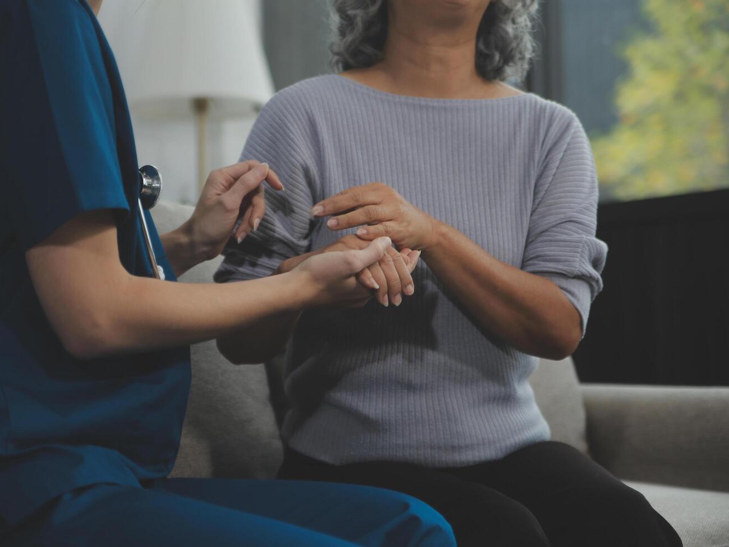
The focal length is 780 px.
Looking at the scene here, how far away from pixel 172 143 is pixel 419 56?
1480 mm

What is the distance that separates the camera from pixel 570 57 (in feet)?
7.76

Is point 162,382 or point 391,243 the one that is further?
point 391,243

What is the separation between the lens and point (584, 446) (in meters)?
1.59

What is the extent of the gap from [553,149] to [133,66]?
4.66 feet

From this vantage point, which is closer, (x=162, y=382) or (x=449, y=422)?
(x=162, y=382)

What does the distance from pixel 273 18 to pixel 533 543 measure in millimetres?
2620

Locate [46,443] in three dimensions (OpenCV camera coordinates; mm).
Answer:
(-266, 142, 649)

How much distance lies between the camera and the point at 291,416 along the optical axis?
44.5 inches

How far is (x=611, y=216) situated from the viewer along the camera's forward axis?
2.09 m

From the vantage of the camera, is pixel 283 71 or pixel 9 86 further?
pixel 283 71

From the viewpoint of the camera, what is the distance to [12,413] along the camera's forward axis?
631 mm

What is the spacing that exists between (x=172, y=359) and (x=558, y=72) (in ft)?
6.31

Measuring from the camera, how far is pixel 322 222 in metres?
1.11

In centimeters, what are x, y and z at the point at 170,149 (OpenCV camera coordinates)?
(-62, -40, 251)

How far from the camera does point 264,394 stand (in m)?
1.32

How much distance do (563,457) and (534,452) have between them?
4 cm

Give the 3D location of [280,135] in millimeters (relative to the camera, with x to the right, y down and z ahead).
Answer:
(-120, -197, 1112)

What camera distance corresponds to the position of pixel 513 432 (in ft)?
3.47

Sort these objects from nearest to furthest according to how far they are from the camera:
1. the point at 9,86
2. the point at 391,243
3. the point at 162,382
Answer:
1. the point at 9,86
2. the point at 162,382
3. the point at 391,243

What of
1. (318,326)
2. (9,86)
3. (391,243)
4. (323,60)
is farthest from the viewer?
(323,60)

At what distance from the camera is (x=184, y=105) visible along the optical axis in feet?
7.59

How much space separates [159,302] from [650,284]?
1.61 meters
